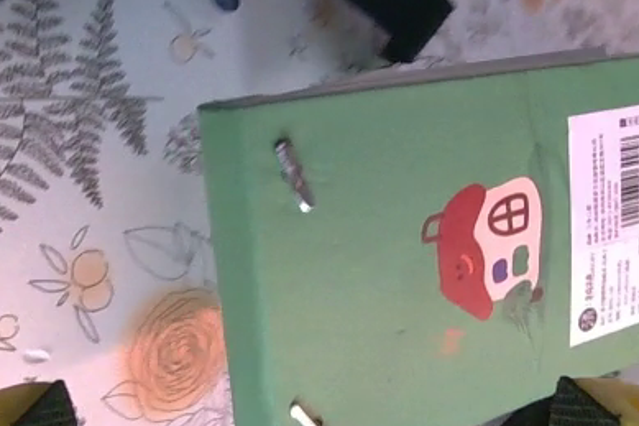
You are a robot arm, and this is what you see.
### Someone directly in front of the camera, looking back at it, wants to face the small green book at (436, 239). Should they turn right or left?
left

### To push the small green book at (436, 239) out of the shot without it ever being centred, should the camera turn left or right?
left

